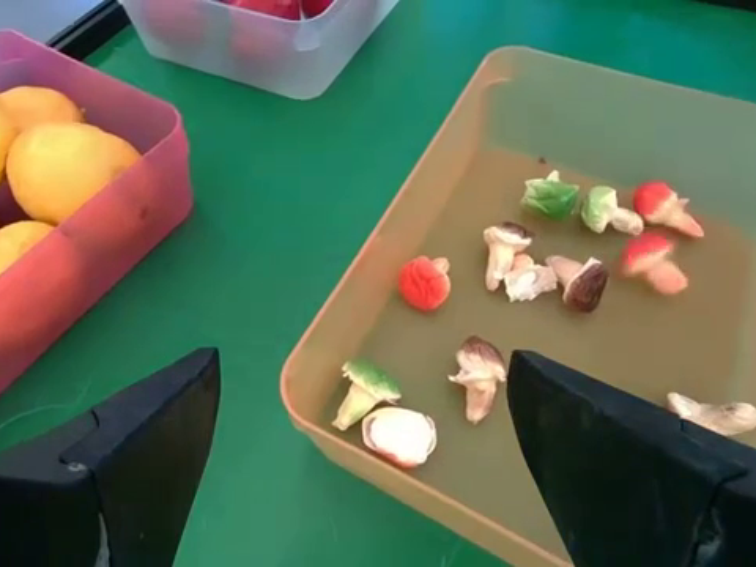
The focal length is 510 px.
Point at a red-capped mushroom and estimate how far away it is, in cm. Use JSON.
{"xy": [649, 249], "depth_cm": 27.4}
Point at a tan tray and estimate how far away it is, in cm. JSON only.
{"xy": [550, 112], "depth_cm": 30.6}
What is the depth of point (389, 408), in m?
0.237
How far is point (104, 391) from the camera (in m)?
0.274
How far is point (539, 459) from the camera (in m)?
0.089
